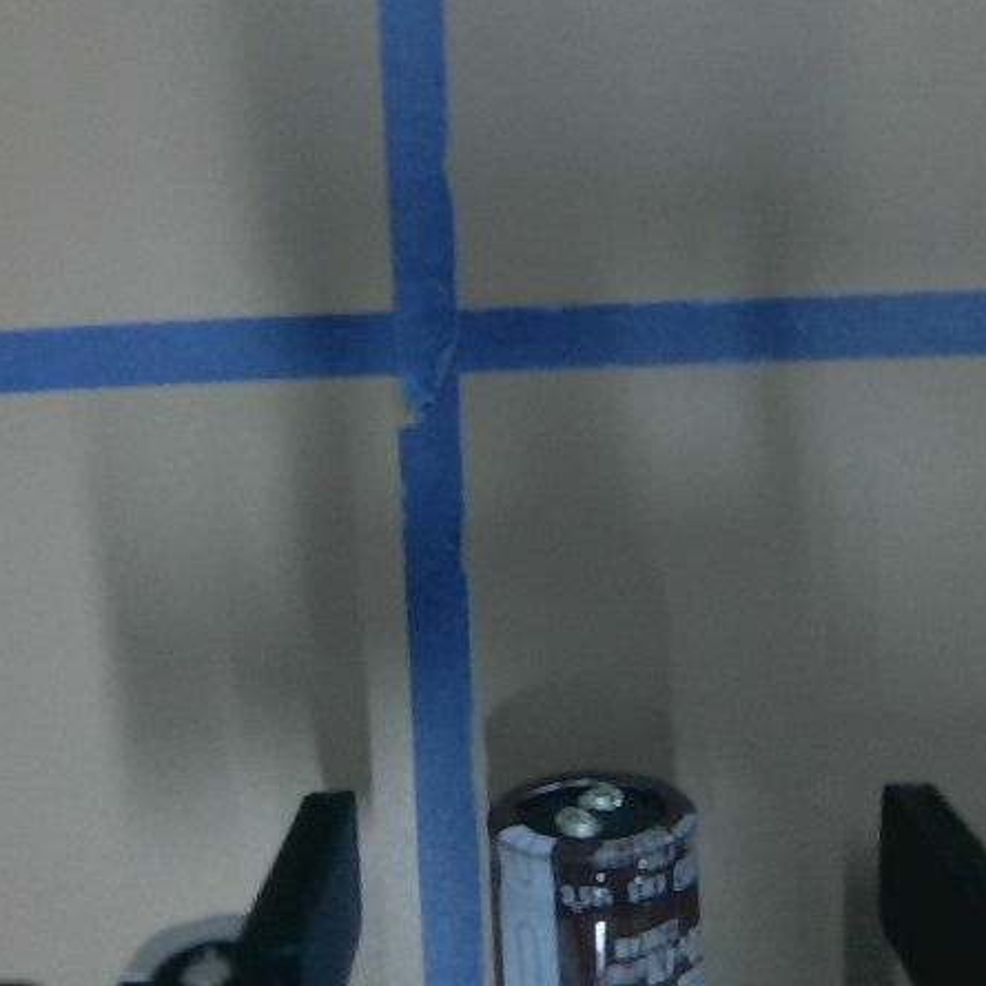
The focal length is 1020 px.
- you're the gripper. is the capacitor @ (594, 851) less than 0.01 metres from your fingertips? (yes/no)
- no
